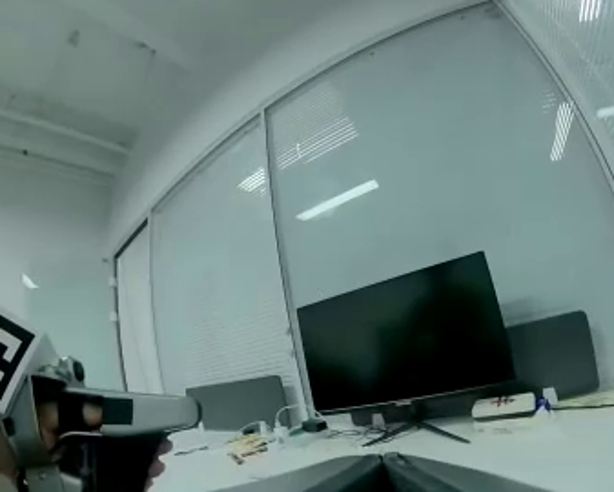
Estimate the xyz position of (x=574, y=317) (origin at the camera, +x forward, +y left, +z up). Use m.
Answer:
(0.500, -0.706, -0.152)

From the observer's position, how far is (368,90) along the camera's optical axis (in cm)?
120.1

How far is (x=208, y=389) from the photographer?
1344mm

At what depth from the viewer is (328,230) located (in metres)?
1.131

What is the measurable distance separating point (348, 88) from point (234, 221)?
0.854 metres

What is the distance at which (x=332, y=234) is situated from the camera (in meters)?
1.117

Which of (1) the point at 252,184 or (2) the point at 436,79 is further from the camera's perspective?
(1) the point at 252,184

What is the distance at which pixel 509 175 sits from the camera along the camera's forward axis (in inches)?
29.91

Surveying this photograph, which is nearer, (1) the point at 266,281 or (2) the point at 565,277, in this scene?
(2) the point at 565,277

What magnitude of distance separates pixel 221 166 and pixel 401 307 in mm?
1429

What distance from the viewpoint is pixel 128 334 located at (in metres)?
2.204

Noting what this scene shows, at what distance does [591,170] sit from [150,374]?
268.0cm

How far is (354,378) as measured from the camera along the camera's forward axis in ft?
2.425

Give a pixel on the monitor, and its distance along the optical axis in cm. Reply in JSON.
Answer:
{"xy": [405, 332], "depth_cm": 69.0}

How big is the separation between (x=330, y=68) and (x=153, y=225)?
5.437 ft

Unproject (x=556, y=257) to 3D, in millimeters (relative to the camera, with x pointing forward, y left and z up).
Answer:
(611, -719, 9)

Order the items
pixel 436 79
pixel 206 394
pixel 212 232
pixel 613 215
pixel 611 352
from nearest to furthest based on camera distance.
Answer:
pixel 611 352, pixel 613 215, pixel 436 79, pixel 206 394, pixel 212 232

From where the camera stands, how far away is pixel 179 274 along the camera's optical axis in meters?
1.779
